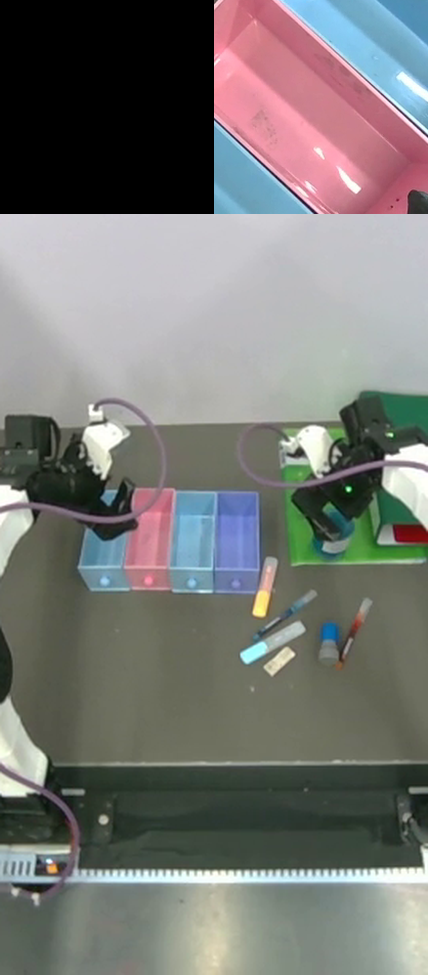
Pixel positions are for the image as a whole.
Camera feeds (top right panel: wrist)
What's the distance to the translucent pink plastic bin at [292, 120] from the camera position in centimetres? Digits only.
29.5

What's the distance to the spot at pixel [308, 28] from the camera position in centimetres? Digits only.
23.3

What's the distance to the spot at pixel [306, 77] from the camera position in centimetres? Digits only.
29.9

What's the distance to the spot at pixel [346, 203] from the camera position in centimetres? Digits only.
29.1

